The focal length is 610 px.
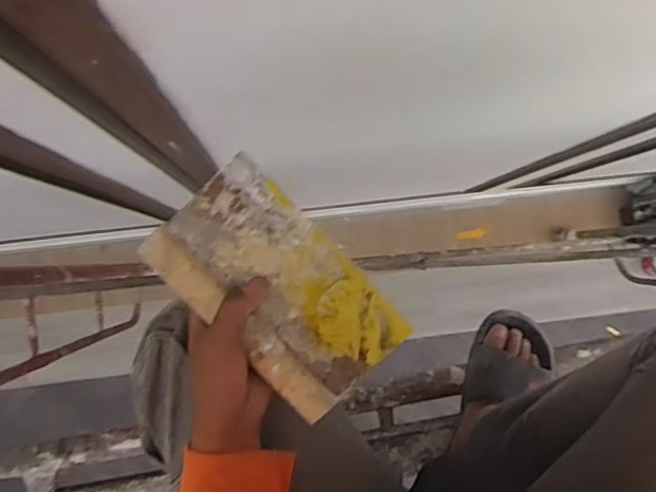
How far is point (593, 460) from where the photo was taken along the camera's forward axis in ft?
1.724

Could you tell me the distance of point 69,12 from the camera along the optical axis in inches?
17.02

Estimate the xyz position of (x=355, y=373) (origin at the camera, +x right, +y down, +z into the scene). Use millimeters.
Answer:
(23, 105, 502)

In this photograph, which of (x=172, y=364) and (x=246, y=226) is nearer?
(x=246, y=226)

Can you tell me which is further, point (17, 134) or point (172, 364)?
point (17, 134)

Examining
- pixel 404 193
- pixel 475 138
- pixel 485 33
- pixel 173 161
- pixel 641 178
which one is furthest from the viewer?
pixel 641 178

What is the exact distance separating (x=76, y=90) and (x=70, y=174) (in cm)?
46.4

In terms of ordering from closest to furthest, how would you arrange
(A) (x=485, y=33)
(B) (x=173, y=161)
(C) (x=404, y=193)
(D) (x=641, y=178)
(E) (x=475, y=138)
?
1. (B) (x=173, y=161)
2. (A) (x=485, y=33)
3. (E) (x=475, y=138)
4. (C) (x=404, y=193)
5. (D) (x=641, y=178)

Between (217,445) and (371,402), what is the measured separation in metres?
0.427

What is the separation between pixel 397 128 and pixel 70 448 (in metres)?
1.326

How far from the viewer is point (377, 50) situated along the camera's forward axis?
1.653m

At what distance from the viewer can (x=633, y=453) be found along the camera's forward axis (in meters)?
0.503

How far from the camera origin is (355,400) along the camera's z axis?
872mm

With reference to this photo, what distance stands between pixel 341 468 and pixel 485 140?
1483mm

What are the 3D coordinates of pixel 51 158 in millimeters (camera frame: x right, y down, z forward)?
(-437, -137, 962)

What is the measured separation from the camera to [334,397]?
50.3 cm

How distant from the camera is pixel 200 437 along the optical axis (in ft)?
1.578

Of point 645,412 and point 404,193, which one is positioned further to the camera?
point 404,193

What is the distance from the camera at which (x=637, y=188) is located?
8.670 ft

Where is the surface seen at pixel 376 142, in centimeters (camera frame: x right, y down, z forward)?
(15.1, -32.3, 189.5)

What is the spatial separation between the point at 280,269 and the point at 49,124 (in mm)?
593

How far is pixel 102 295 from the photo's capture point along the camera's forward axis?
1836 mm

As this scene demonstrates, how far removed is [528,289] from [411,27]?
1.508 metres
